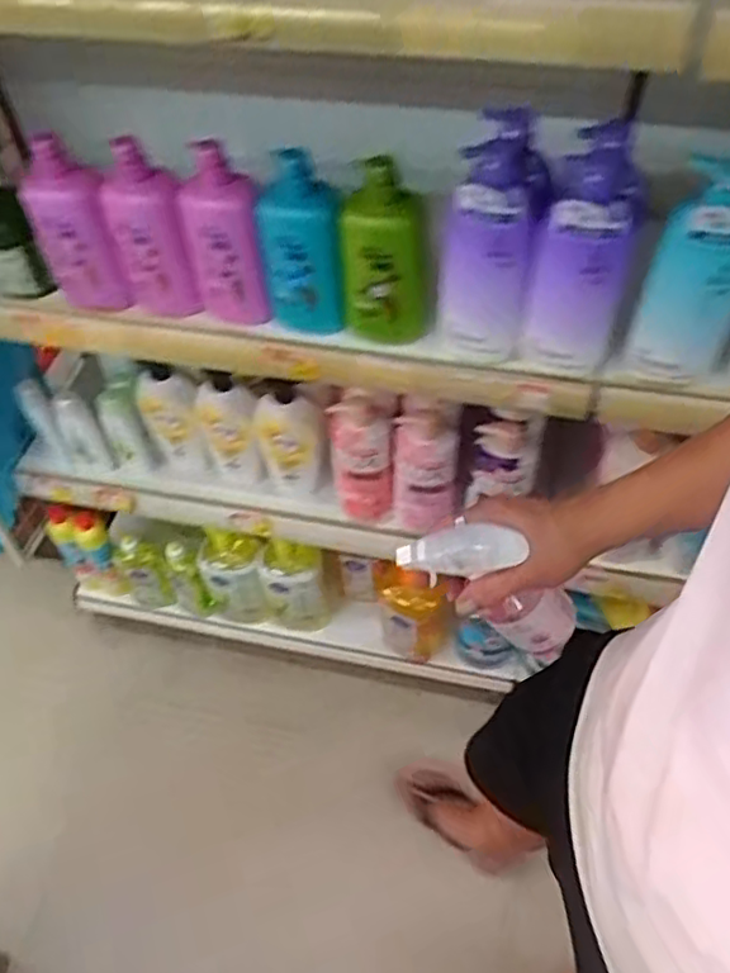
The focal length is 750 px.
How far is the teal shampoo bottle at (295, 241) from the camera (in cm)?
80.9
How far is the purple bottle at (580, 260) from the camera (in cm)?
75.2
